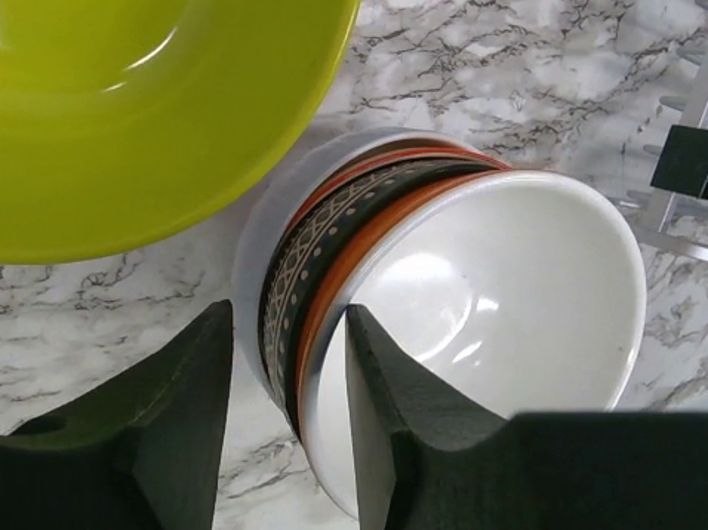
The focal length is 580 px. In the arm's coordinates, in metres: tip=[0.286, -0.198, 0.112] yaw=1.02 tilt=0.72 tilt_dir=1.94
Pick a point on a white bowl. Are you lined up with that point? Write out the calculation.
White bowl: at (508, 283)
Where the gripper would land if it went straight down: (179, 219)
Gap right in the picture ~ 0.097 m
Gap up in the picture ~ -0.016 m
Picture right, in the arm's axes = (cos(yaw), sin(yaw)) = (cos(1.02), sin(1.02)) = (0.523, 0.852)
Picture up, in the arm's axes = (-sin(yaw), cos(yaw)) = (-0.852, 0.523)
Move = gap right * picture right + gap up * picture up = 0.097 * (0.523, 0.852) + (-0.016) * (-0.852, 0.523) = (0.064, 0.074) m
New position = tip + move = (0.286, -0.198) + (0.064, 0.074) = (0.350, -0.124) m
Distance to move = sqrt(0.064**2 + 0.074**2) = 0.098 m
Lined up (within 0.02 m)? 0.098 >= 0.02, so no
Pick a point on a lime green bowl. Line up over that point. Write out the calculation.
Lime green bowl: at (77, 64)
Where the gripper would land if it went straight down: (179, 219)
Gap right in the picture ~ -0.039 m
Gap up in the picture ~ 0.062 m
Picture right, in the arm's axes = (cos(yaw), sin(yaw)) = (cos(1.02), sin(1.02)) = (0.523, 0.852)
Picture up, in the arm's axes = (-sin(yaw), cos(yaw)) = (-0.852, 0.523)
Move = gap right * picture right + gap up * picture up = -0.039 * (0.523, 0.852) + 0.062 * (-0.852, 0.523) = (-0.073, -0.001) m
New position = tip + move = (0.286, -0.198) + (-0.073, -0.001) = (0.213, -0.199) m
Distance to move = sqrt((-0.073)**2 + (-0.001)**2) = 0.073 m
Lined up before moving (within 0.02 m)? 0.073 >= 0.02, so no
